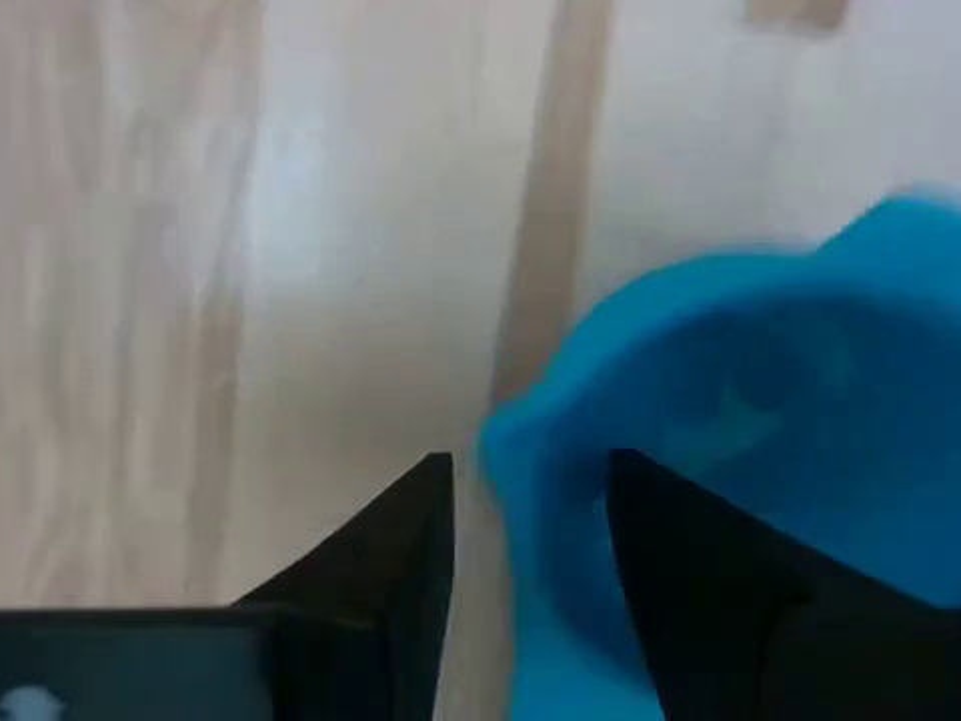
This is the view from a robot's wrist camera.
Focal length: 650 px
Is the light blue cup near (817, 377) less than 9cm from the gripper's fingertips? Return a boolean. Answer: true
